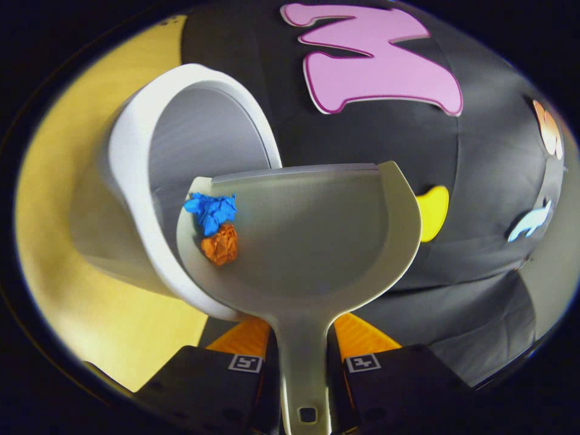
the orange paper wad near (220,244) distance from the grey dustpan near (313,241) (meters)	0.081
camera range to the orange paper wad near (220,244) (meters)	0.160
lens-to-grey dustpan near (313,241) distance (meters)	0.163
